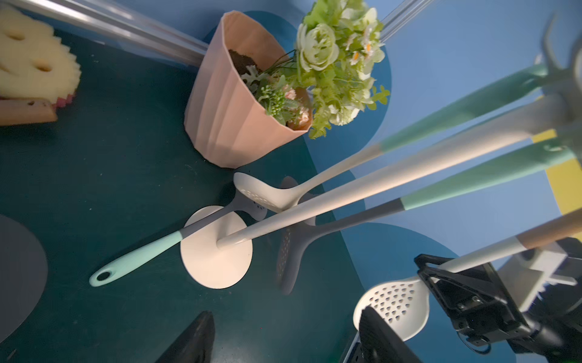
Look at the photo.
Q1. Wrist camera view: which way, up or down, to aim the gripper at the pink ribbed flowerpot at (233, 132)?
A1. Up.

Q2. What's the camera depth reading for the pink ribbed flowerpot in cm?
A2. 32.2 cm.

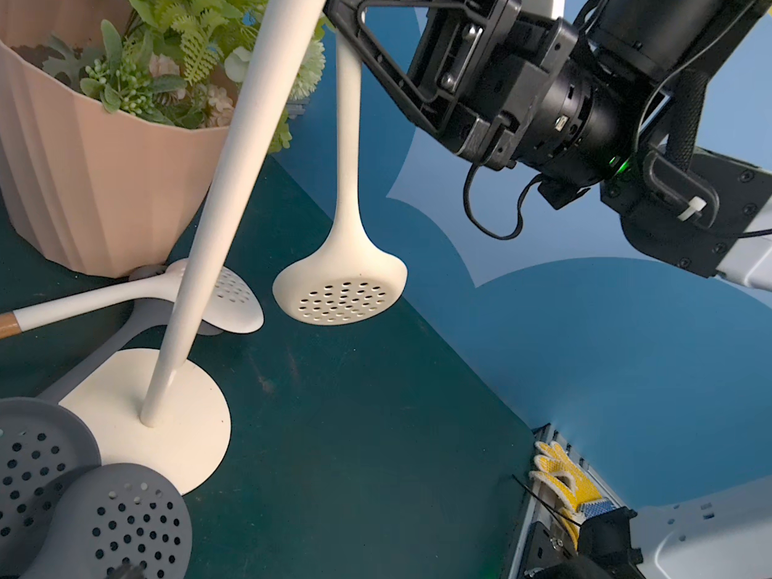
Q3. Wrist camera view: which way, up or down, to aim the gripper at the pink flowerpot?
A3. Up.

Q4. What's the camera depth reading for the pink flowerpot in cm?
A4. 31.8 cm.

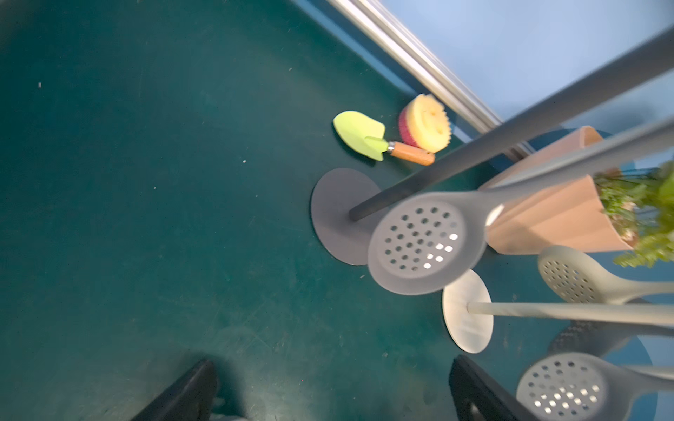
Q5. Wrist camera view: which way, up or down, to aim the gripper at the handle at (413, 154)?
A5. Up.

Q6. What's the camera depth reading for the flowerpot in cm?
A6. 36.4 cm.

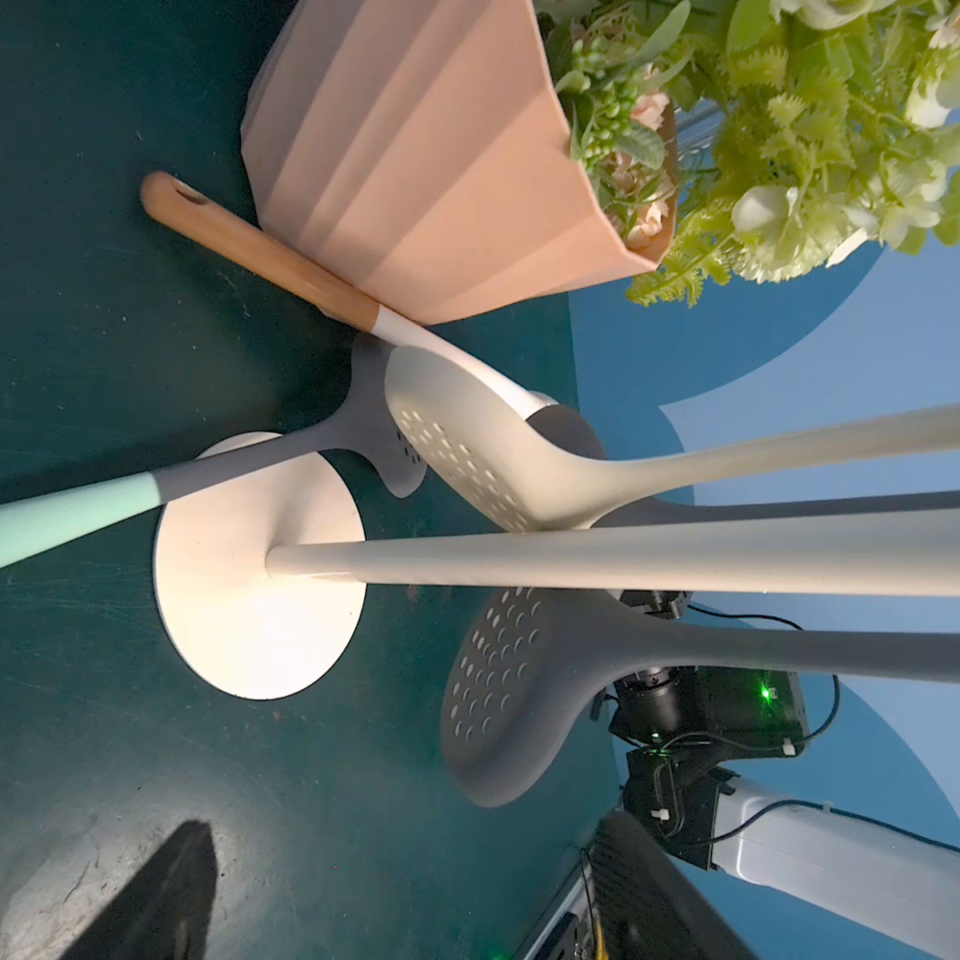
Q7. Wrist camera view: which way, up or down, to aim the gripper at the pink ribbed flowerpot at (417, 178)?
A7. Up.

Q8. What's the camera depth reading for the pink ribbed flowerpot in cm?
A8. 22.7 cm.

